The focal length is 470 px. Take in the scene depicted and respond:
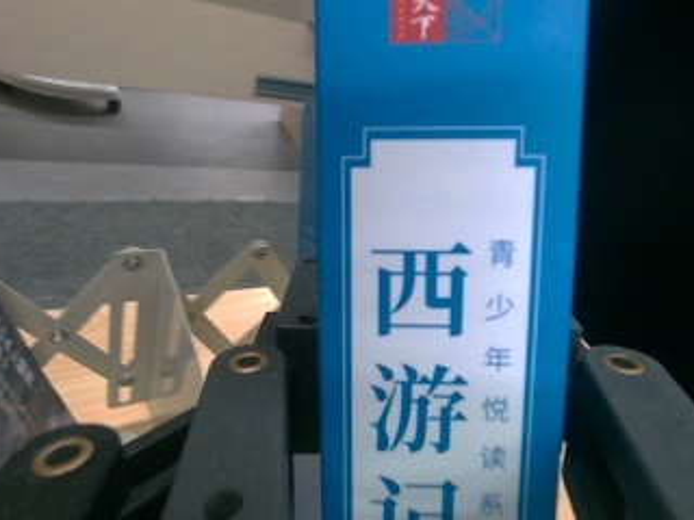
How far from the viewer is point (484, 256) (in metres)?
0.062

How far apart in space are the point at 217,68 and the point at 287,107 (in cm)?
81.7

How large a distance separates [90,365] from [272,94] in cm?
134.0

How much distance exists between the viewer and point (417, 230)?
0.204 feet

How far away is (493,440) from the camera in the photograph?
0.224 ft

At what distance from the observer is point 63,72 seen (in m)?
1.204

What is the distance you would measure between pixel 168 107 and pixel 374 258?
2.108 metres

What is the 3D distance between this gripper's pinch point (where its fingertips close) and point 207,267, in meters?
1.289

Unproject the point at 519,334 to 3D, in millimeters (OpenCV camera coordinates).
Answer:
(24, 10, 64)

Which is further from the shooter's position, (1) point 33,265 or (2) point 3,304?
(1) point 33,265

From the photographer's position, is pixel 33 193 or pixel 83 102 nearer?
pixel 33 193

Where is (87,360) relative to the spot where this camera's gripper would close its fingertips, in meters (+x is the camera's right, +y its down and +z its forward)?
(-0.159, 0.050, 0.155)

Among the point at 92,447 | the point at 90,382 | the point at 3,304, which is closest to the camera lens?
the point at 92,447

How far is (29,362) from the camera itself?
228mm

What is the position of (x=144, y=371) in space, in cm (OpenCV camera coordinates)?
(-12.4, 6.8, 29.0)

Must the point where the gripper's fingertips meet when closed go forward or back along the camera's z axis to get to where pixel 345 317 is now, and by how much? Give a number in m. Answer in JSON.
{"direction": "back", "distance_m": 0.048}

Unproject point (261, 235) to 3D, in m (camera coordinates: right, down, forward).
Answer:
(-0.274, -0.080, 1.518)

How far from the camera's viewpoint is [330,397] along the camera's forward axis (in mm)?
68

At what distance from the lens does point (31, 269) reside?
1.151m

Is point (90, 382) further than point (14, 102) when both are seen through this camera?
No

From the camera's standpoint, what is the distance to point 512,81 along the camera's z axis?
0.057 m

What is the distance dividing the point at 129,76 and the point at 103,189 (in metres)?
0.362

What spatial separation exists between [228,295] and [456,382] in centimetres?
38.8

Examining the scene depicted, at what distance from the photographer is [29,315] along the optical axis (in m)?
0.229

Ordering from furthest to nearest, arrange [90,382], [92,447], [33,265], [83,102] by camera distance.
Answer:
[83,102], [33,265], [90,382], [92,447]

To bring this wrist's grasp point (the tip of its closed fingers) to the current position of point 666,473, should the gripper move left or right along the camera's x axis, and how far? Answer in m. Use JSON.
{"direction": "right", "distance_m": 0.024}

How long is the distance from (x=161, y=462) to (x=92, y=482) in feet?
0.048
